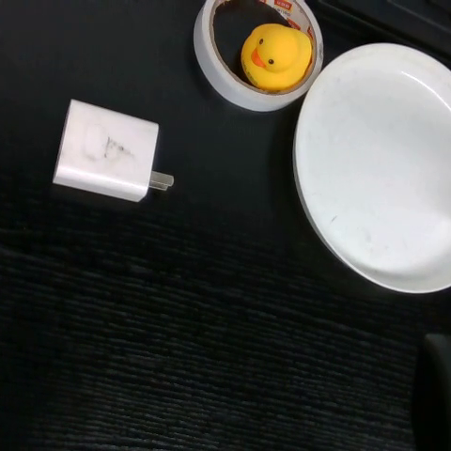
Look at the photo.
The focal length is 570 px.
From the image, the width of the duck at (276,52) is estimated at 5 cm.
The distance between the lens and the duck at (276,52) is 39 cm.
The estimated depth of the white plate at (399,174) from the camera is 46 cm.
